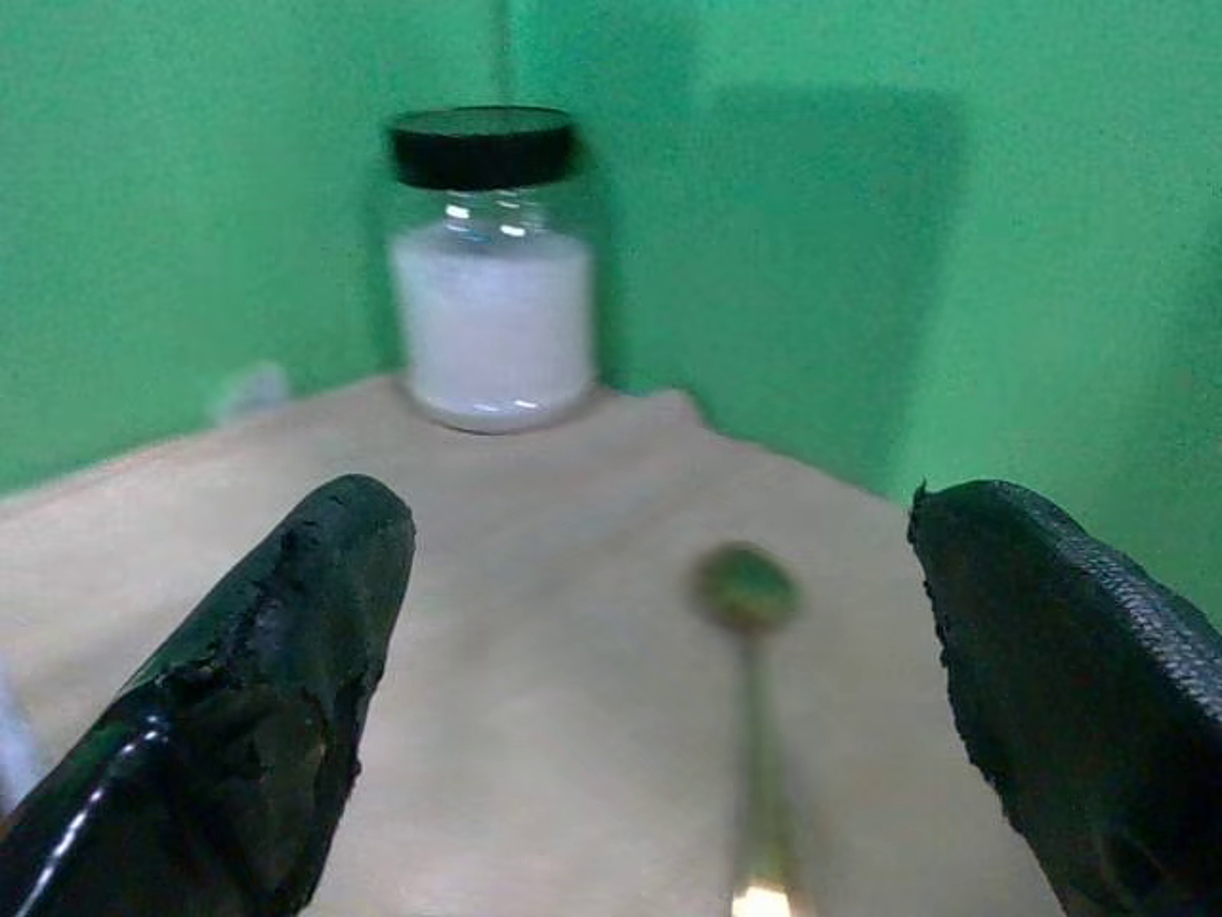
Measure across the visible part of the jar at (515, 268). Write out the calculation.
True size ~ 10.3 cm
Edges: (392, 273), (591, 266)
Size in the image = sqrt((591 - 392)**2 + (273 - 266)**2) = 199 px
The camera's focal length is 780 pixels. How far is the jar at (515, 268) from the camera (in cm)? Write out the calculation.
Depth = focal length * true size / size in the image = 780 * 10.3 / 199 = 40.4 cm
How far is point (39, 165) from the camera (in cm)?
33.5
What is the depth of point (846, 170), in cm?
31.9
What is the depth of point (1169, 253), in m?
0.250
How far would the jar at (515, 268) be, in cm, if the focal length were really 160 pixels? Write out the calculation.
Depth = focal length * true size / size in the image = 160 * 10.3 / 199 = 8.3 cm
